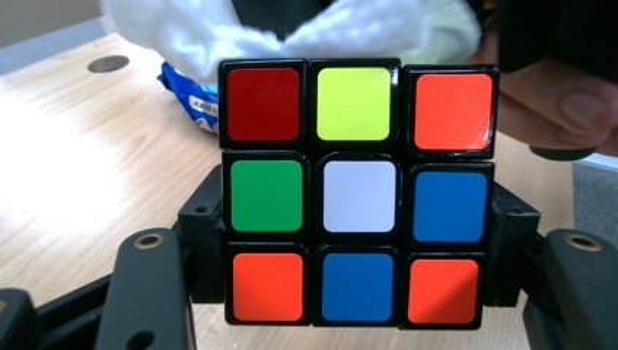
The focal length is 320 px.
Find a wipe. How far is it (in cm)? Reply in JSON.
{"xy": [389, 26], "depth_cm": 7.9}
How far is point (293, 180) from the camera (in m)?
0.072
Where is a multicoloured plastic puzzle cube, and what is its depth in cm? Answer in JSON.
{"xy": [357, 136], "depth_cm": 7.0}
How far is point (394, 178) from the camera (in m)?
0.071
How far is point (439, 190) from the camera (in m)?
0.071
